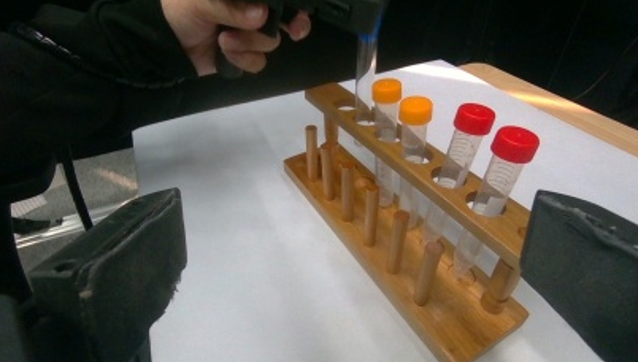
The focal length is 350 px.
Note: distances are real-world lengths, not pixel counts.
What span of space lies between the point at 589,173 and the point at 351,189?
0.874 ft

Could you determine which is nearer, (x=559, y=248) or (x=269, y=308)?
(x=559, y=248)

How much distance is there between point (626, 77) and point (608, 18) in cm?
21.9

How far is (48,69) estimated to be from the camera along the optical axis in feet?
0.877

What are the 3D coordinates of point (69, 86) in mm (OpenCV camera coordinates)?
(-203, -77, 277)

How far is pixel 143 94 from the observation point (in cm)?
31.2

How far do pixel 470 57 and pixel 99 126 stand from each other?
1509 millimetres

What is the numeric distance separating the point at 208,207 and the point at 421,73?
15.84 inches

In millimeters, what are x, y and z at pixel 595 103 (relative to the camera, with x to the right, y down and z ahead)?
(1044, -290, 1299)

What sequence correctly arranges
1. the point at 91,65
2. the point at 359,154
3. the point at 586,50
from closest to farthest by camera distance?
the point at 91,65 < the point at 359,154 < the point at 586,50

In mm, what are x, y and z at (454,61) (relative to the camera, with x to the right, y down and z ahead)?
(588, -520, 1497)

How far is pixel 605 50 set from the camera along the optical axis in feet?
3.911

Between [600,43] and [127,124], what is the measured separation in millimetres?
1503

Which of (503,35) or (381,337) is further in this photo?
(503,35)

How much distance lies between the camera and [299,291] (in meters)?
0.261

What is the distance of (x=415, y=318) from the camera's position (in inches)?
8.95

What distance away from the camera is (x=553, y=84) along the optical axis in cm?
134.7

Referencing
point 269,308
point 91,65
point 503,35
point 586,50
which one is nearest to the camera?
point 269,308

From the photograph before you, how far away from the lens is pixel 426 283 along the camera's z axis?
21.7 cm

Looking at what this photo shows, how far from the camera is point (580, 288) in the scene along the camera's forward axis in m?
0.070

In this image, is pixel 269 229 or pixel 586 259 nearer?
pixel 586 259

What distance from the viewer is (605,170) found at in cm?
35.8

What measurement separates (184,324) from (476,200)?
8.40 inches
